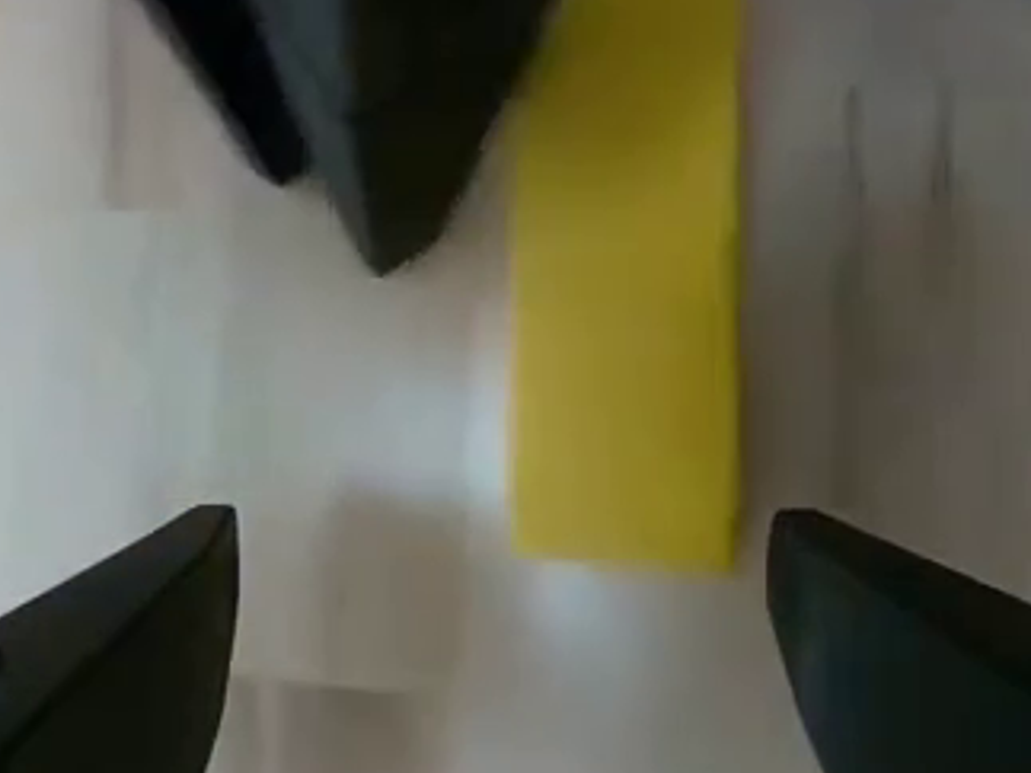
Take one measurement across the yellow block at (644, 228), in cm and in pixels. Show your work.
Real span ≈ 2.8 cm
Opposite edges: (509, 228), (742, 228)
Apparent span = 742 − 509 = 233 px
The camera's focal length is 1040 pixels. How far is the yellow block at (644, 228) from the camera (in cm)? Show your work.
Depth = focal length × real span / apparent span = 1040 × 2.8 / 233 = 12.5 cm
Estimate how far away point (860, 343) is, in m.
0.120
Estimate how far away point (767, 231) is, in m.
0.123
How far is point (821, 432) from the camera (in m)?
0.120
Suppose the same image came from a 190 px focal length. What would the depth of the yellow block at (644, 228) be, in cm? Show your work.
Depth = focal length × real span / apparent span = 190 × 2.8 / 233 = 2.3 cm
